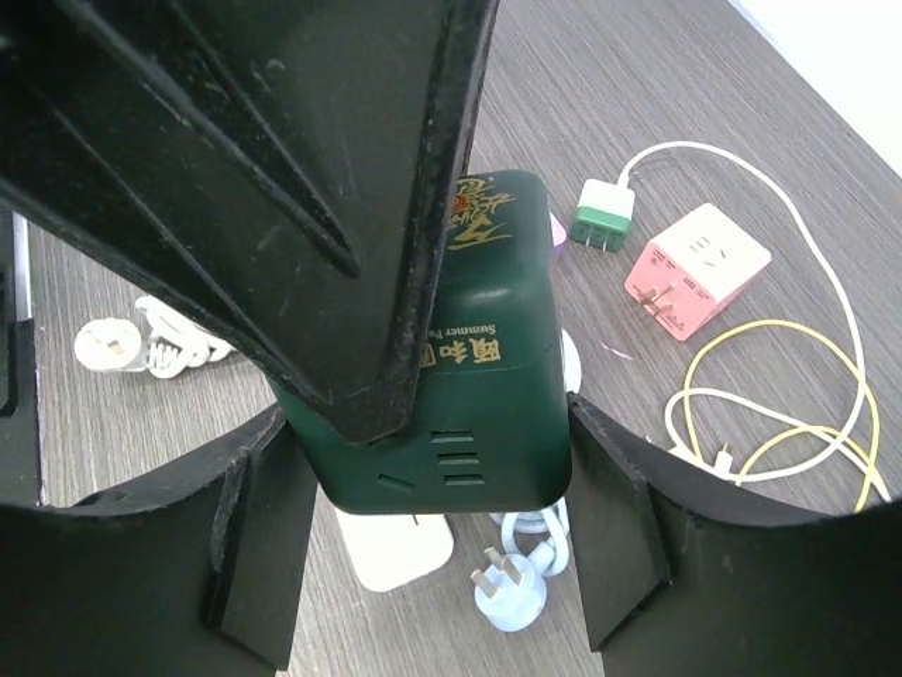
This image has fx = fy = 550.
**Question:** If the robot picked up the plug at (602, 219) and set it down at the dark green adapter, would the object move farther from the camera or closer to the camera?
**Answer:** closer

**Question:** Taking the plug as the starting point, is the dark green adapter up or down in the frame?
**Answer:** down

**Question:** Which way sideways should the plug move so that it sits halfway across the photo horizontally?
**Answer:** left

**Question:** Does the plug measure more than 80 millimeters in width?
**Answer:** no

